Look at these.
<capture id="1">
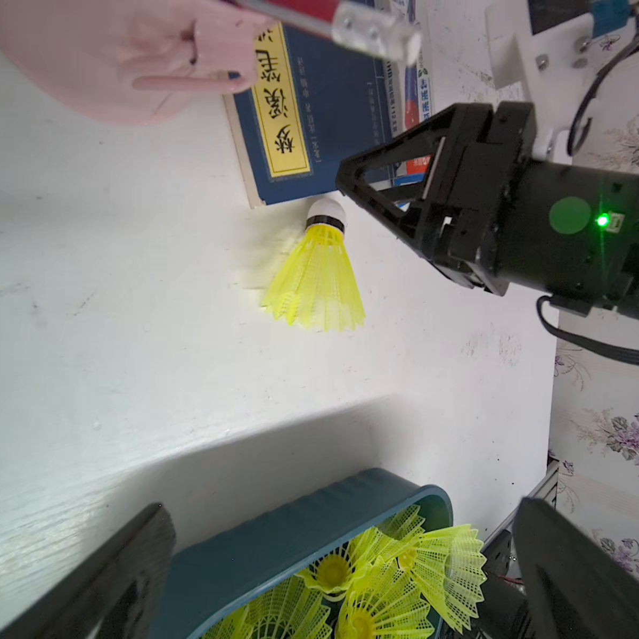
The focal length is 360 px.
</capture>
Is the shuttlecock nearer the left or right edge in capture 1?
right
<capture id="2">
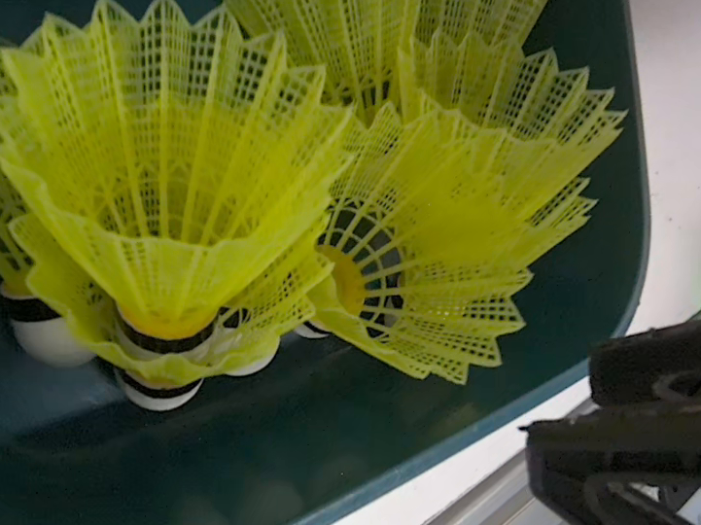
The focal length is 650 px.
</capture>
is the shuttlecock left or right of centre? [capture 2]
left
